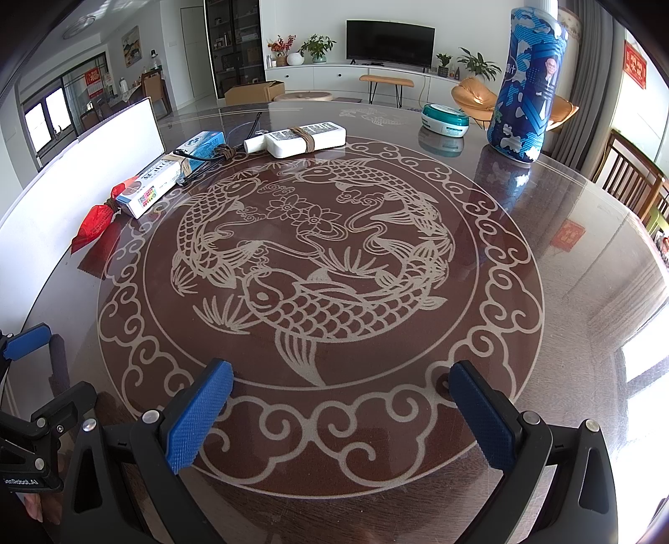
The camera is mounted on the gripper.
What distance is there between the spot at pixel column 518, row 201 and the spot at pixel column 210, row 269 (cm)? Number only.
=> 28.4
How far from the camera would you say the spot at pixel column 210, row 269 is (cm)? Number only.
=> 15.3
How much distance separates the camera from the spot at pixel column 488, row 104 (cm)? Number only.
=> 126.0
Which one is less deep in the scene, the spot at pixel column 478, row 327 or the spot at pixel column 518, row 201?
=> spot at pixel column 478, row 327
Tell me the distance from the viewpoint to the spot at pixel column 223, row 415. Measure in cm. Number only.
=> 10.1
